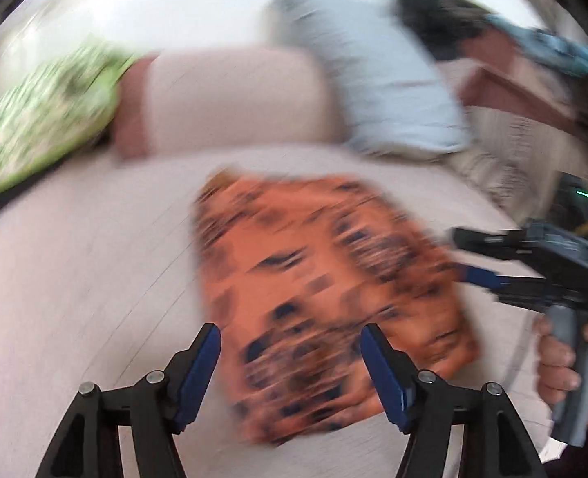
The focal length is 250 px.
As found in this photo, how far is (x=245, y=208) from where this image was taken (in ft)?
0.785

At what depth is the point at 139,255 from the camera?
23.1cm

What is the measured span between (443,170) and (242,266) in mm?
508

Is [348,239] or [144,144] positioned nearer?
[348,239]

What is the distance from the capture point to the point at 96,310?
0.177 m

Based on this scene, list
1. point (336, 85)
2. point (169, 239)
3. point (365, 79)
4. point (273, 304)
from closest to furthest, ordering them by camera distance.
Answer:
1. point (273, 304)
2. point (169, 239)
3. point (365, 79)
4. point (336, 85)

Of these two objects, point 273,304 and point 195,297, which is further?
point 195,297

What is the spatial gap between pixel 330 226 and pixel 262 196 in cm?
7.9

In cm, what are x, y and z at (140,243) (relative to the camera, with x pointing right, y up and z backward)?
(-17.1, -0.2, -24.3)

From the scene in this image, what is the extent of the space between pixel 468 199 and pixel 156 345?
0.545m

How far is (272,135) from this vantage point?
0.500 meters

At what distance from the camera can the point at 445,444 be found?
0.123 ft

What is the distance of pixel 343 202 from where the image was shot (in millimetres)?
254

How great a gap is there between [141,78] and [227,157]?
276mm

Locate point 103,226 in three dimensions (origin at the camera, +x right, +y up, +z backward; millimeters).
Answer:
(-243, 22, -255)

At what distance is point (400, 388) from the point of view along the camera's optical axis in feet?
0.210

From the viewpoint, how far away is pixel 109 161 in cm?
37.9

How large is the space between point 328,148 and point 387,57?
0.877 feet

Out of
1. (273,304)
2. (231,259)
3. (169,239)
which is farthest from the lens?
(169,239)

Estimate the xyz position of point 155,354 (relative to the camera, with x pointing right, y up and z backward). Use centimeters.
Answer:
(-11.0, -9.0, -16.2)

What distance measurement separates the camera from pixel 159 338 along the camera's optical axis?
0.564 feet

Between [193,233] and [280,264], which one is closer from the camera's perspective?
[280,264]

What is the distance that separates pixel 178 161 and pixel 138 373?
34.2 centimetres
